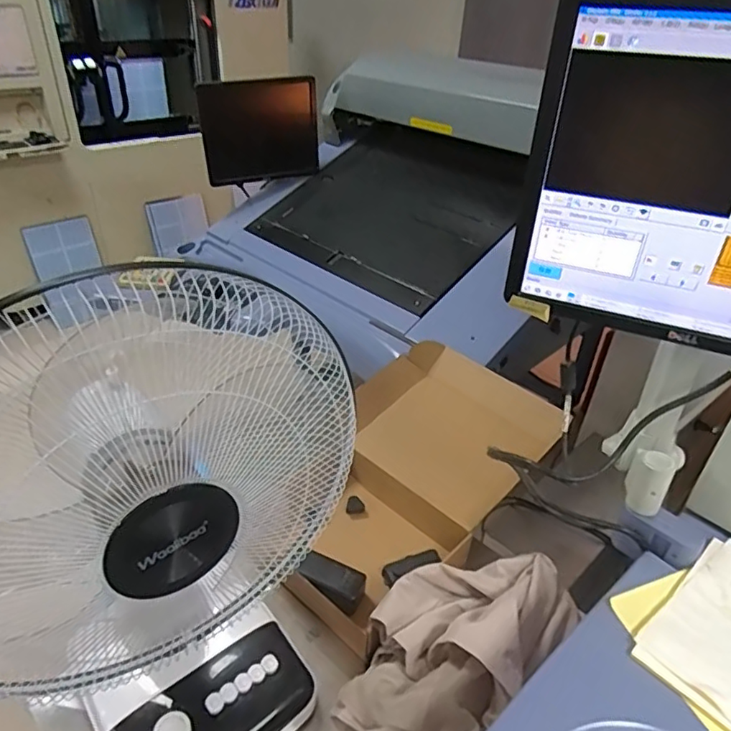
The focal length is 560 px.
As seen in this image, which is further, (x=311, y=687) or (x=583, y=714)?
(x=311, y=687)

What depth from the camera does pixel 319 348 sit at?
65.1cm

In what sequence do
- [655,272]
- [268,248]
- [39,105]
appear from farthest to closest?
[39,105] → [268,248] → [655,272]

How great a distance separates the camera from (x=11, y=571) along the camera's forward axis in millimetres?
526

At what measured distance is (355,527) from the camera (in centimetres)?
105.3

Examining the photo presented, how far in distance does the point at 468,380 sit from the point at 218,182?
1086 millimetres

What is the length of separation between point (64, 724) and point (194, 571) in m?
0.421

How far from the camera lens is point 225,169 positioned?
5.829 feet

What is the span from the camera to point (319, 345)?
64.9cm

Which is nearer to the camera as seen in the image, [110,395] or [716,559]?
[110,395]

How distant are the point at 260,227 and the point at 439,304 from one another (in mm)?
721

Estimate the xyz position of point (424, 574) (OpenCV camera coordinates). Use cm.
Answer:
(8.9, 31.5, 84.3)

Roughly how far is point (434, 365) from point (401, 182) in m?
0.750

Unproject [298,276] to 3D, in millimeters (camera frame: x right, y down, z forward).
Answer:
(-202, -268, 1683)

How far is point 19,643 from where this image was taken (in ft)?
1.868

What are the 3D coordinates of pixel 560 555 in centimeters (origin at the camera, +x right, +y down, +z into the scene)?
(43.0, 41.9, 123.6)

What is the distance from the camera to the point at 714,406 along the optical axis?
0.703 m

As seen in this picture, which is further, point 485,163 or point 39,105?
point 39,105

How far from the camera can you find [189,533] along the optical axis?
1.737 ft

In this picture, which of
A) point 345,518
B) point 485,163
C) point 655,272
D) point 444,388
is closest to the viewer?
point 655,272

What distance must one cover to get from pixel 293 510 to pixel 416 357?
0.586m

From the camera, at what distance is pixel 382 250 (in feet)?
5.354

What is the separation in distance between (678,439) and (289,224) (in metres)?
1.344
